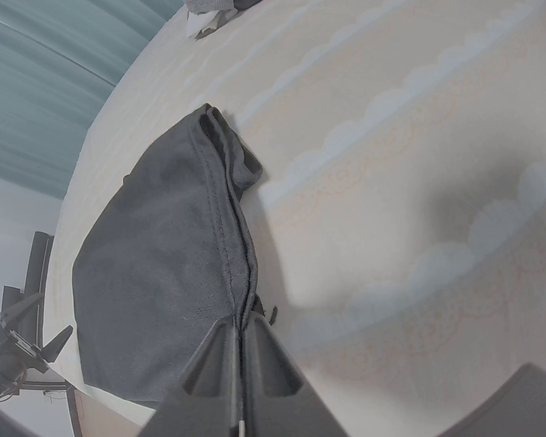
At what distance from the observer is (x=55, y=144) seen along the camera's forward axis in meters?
1.140

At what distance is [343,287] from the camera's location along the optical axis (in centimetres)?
8.9

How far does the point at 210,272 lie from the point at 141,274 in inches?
3.08

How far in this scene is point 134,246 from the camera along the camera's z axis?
0.159m

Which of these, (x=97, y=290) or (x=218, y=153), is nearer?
(x=218, y=153)

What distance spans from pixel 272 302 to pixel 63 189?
8.962 ft

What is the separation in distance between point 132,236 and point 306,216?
0.513 ft

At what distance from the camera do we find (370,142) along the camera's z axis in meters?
0.098

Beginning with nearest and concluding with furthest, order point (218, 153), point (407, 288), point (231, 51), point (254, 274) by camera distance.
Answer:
point (407, 288), point (254, 274), point (218, 153), point (231, 51)

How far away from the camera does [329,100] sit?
0.116m

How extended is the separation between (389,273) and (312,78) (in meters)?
0.127

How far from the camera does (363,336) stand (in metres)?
0.079

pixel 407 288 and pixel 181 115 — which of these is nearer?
pixel 407 288

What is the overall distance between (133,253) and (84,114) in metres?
1.860

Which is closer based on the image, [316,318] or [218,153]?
[316,318]

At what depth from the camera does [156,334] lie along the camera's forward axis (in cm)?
12.4

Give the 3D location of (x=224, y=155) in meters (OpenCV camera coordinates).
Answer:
(-0.030, -0.040, 0.125)

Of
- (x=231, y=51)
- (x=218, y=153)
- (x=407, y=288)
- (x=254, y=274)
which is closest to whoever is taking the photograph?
(x=407, y=288)

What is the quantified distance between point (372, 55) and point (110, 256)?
0.938 feet

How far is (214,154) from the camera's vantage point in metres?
0.125

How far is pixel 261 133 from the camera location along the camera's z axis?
13.7 cm

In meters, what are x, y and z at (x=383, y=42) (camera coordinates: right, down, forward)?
(0.079, -0.113, 0.105)

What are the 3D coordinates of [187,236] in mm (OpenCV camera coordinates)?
(-57, 13, 130)
